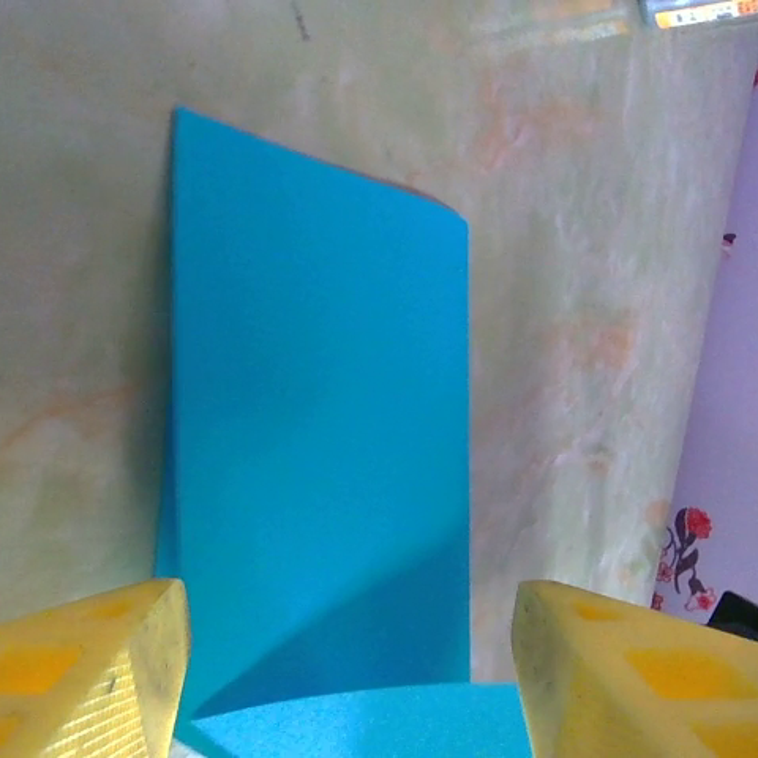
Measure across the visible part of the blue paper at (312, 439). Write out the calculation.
Real size ≈ 11.2 cm
Edge pixels: (312, 160), (312, 694)
Size in the image = 694 - 160 = 534 px
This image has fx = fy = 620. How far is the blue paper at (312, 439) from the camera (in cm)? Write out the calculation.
Depth = focal length · real size / size in the image = 620 · 11.2 / 534 = 13.0 cm
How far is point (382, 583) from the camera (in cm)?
15.1
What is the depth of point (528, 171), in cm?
20.7
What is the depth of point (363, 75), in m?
0.13
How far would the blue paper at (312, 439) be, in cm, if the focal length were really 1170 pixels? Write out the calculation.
Depth = focal length · real size / size in the image = 1170 · 11.2 / 534 = 24.5 cm
